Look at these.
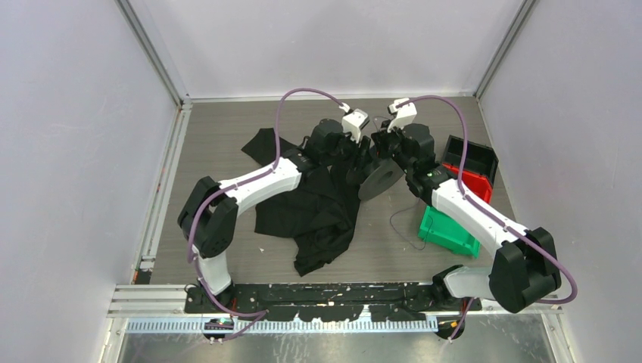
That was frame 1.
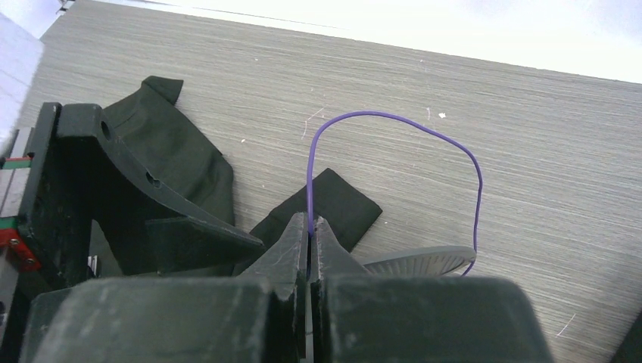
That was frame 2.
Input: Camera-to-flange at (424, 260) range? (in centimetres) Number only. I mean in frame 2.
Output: 18.6
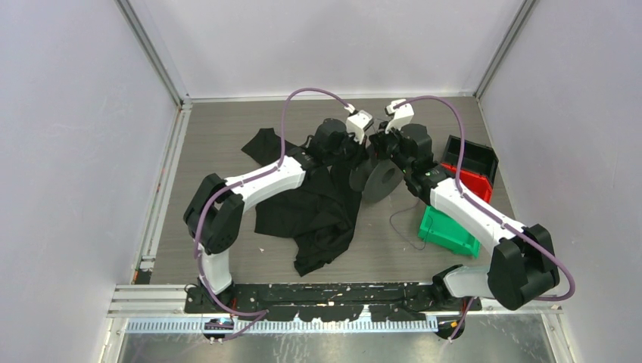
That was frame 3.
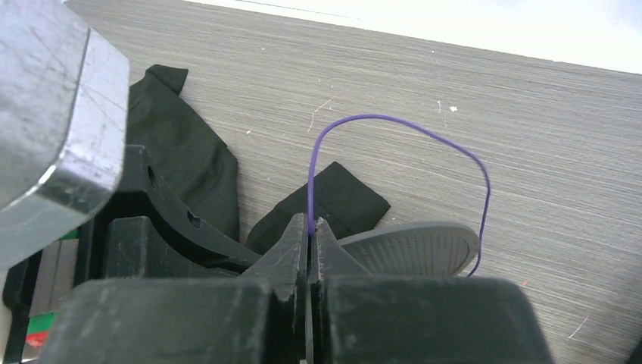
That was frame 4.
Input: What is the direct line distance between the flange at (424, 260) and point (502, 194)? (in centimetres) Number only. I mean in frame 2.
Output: 23.5
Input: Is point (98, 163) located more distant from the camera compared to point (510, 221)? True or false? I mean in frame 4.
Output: false
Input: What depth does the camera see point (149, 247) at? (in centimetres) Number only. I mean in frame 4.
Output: 9.5
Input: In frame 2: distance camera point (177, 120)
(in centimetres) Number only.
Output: 45.0
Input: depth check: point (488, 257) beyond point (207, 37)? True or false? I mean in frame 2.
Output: false
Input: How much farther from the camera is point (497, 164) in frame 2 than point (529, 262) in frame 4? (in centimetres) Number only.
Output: 5.7
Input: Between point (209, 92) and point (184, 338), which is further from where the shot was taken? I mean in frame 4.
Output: point (209, 92)
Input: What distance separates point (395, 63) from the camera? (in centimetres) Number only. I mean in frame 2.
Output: 46.5
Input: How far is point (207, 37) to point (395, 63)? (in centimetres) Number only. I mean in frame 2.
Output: 30.9
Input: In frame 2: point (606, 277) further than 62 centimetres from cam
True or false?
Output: false
